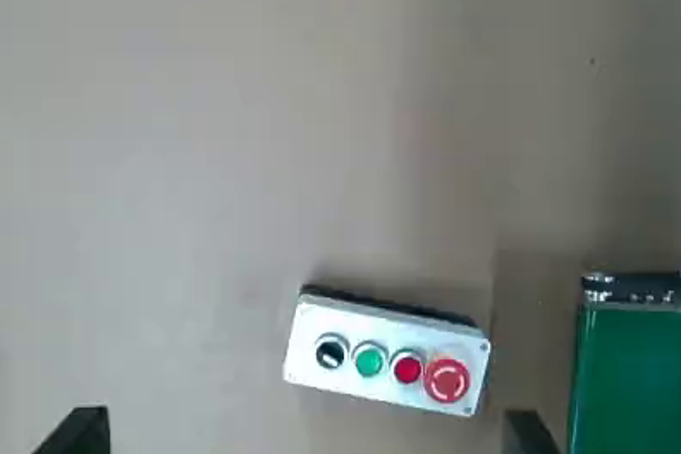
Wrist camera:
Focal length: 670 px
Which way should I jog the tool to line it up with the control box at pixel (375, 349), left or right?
right
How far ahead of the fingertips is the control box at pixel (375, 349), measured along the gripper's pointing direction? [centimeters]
39.4
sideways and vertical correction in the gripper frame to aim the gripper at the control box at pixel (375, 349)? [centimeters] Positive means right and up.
+2.6, -12.3
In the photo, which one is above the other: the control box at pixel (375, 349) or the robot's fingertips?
the control box at pixel (375, 349)
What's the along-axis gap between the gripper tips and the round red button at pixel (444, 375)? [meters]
0.383
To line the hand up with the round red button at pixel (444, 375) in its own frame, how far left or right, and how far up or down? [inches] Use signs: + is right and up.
+3.2, -5.5
